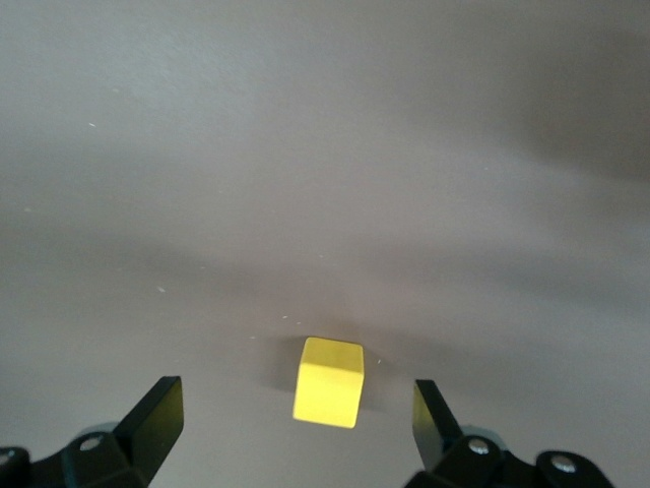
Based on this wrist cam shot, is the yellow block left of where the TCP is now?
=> No
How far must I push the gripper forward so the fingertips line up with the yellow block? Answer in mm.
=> 129 millimetres
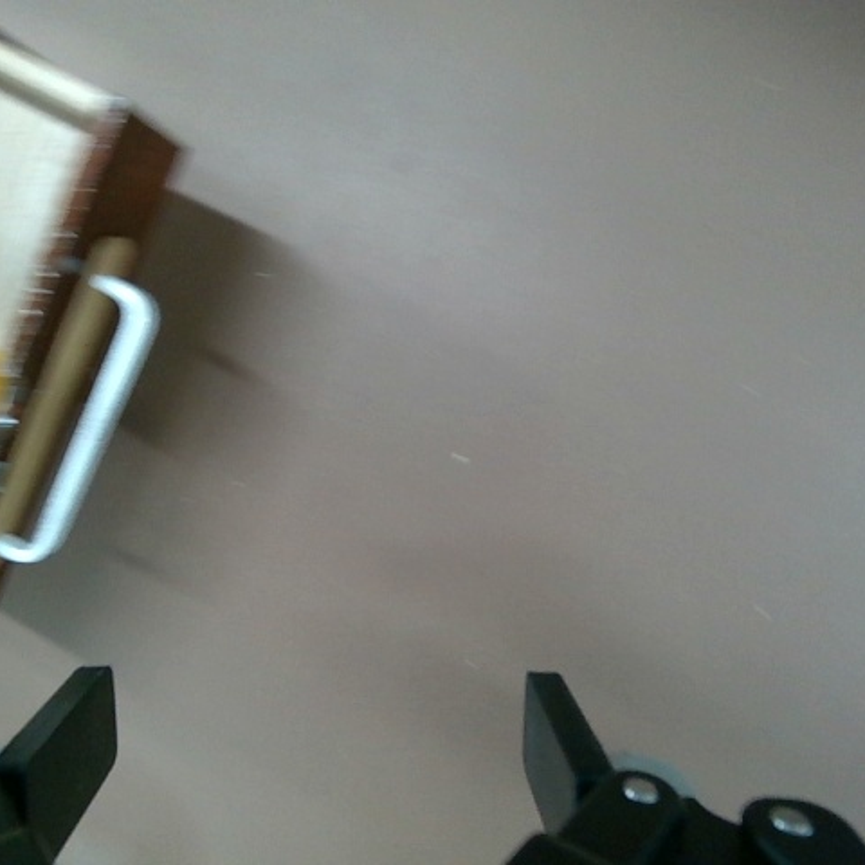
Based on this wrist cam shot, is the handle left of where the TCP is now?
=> Yes
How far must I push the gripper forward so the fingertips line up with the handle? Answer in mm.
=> 213 millimetres
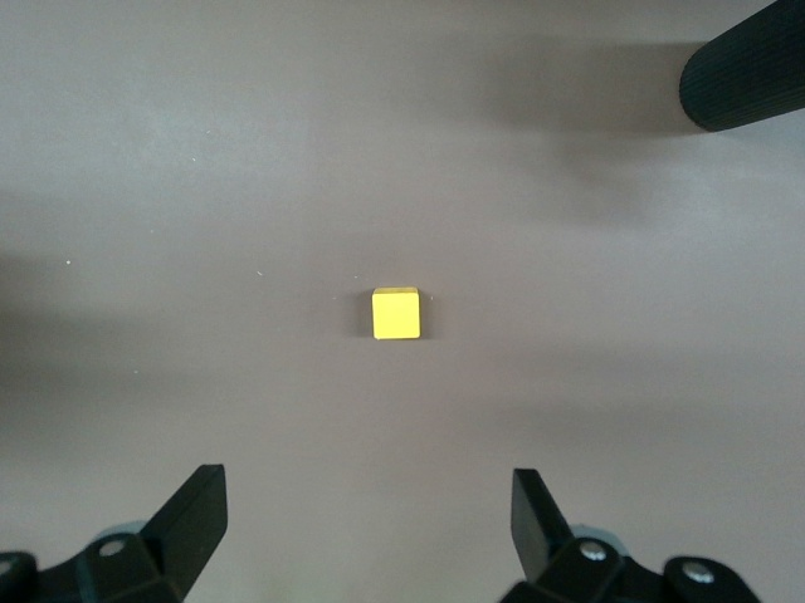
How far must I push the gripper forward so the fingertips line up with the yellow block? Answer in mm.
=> 360 millimetres
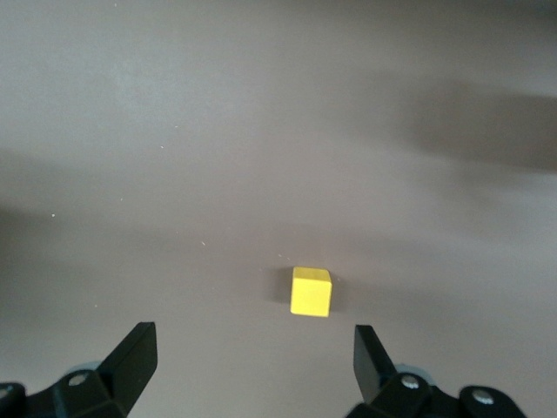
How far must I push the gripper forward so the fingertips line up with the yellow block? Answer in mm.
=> 265 millimetres
